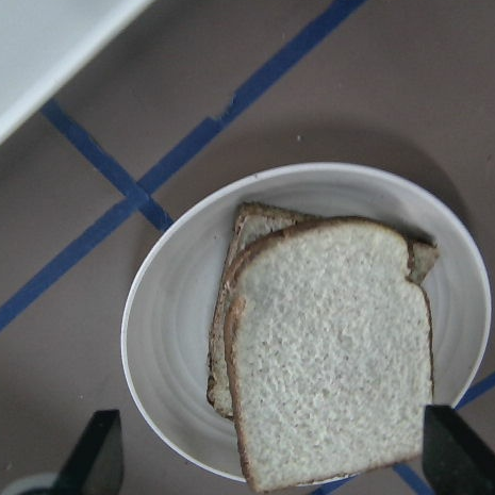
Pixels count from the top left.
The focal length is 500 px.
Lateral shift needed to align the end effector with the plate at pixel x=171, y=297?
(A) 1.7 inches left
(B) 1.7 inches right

A

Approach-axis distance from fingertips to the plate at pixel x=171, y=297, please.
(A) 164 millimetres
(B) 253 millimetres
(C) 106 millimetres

C

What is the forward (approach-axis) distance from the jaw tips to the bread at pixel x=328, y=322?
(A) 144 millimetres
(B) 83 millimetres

B

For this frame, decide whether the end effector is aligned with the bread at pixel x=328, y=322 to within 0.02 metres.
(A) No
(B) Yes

A

